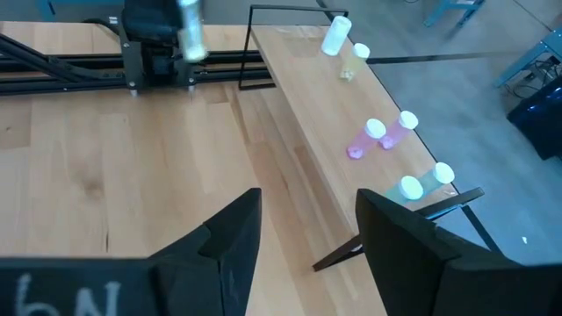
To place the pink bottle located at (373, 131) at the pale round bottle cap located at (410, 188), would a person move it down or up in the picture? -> down
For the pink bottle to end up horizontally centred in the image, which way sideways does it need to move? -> left
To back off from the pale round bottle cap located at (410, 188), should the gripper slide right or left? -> left
